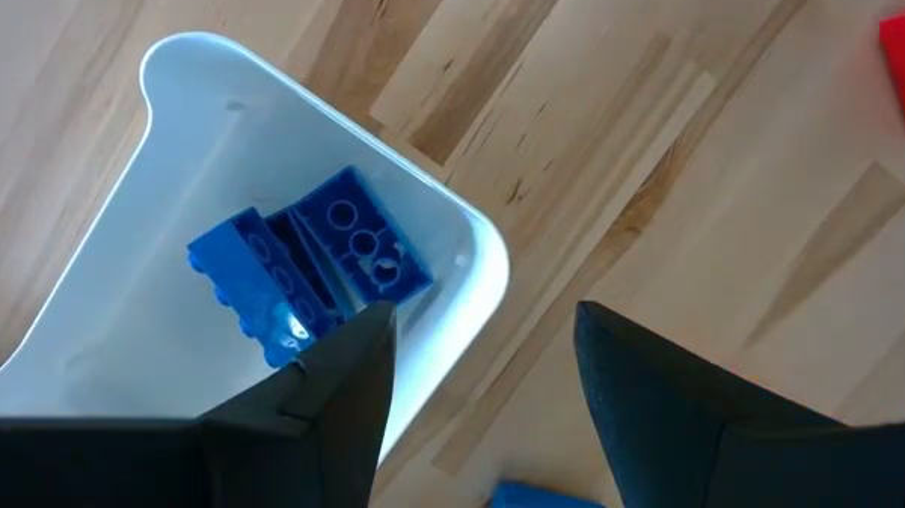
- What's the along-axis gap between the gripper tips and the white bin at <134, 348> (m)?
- 0.115 m
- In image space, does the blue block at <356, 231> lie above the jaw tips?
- yes
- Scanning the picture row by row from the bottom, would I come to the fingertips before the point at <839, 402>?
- no
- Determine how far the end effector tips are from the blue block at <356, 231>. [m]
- 0.112 m
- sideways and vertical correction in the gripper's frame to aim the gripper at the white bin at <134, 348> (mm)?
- left 170 mm / down 80 mm
